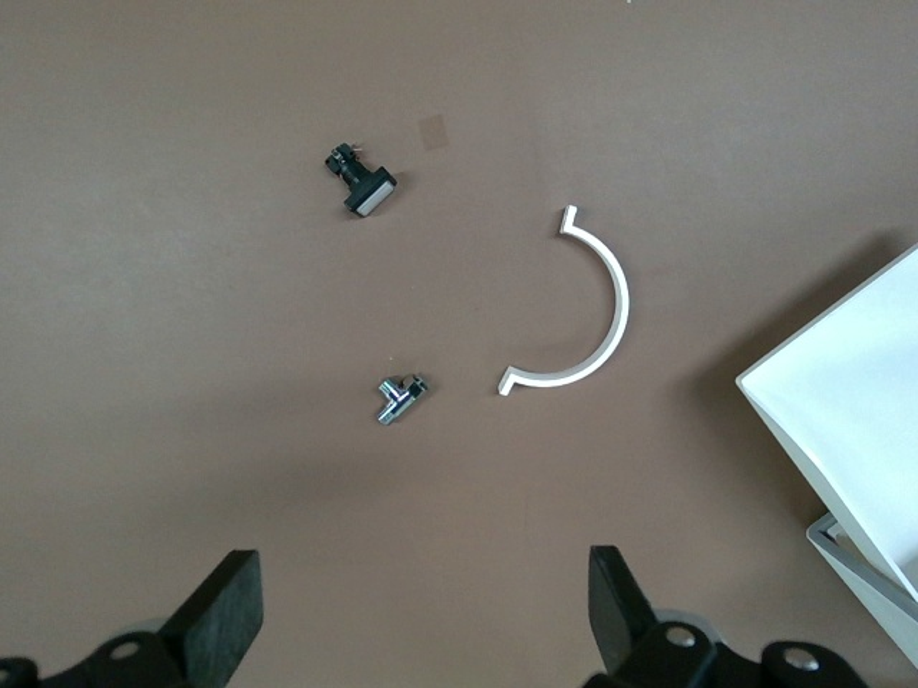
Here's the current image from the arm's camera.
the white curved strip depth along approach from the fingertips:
0.389 metres.
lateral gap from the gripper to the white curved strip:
Right: 0.060 metres.
